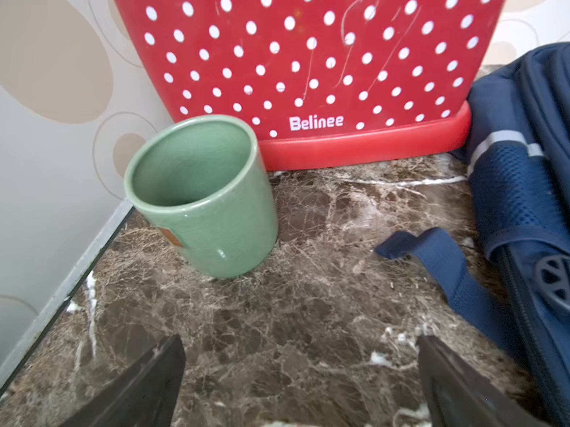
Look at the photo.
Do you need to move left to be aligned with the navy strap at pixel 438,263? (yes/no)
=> No
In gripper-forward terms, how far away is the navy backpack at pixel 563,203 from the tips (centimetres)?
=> 7.6 cm
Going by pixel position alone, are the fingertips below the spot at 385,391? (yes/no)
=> No
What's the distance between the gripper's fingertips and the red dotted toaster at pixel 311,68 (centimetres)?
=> 15.8 cm
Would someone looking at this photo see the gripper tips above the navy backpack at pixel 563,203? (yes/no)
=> No
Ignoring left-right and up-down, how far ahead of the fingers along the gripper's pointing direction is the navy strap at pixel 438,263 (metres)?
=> 0.058 m
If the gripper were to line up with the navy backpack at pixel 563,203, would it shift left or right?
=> Right
